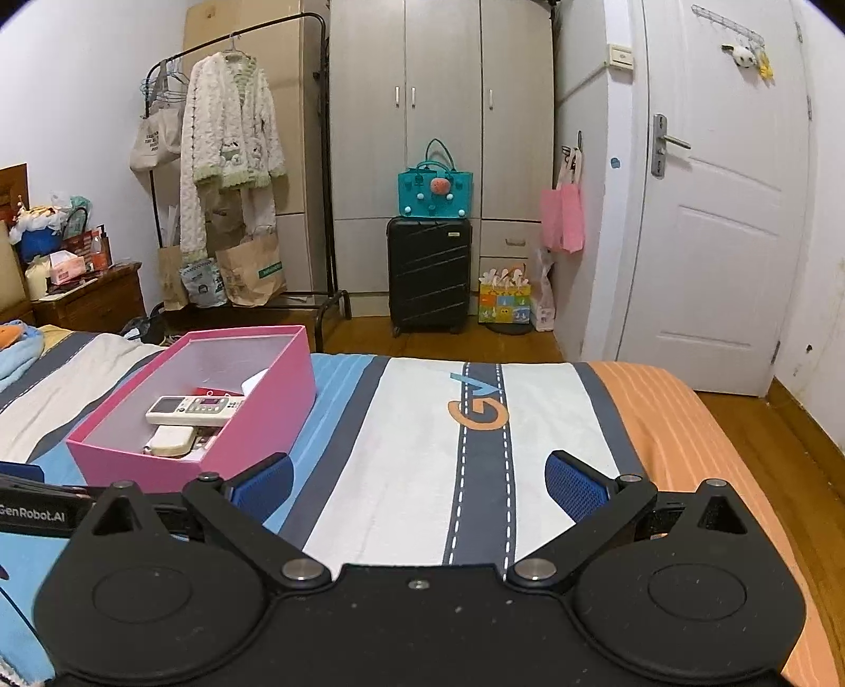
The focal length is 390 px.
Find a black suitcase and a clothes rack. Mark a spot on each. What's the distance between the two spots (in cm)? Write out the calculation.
Black suitcase: at (429, 253), depth ≈ 162.0 cm
Clothes rack: at (332, 294), depth ≈ 173.3 cm
Offset in the image plane ≈ 45.8 cm
Depth offset = 173.3 − 162.0 = 11.3 cm
Distance = √(offset in the image plane² + depth offset²) = √(45.8² + 11.3²) = 47.2 cm
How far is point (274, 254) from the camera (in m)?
1.737
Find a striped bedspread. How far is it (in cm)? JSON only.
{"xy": [421, 461], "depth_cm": 42.6}
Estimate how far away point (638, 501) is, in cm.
7.4
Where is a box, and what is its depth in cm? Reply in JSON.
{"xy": [221, 359], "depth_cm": 54.2}
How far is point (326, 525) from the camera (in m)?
0.343
